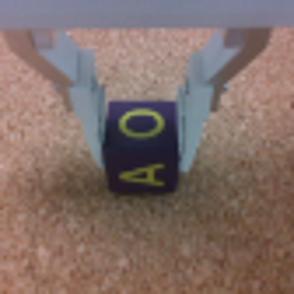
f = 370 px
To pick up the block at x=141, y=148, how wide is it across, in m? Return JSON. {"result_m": 0.032}
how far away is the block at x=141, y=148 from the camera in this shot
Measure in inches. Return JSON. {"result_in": 6.6}
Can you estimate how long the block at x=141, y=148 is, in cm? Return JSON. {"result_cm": 4.6}
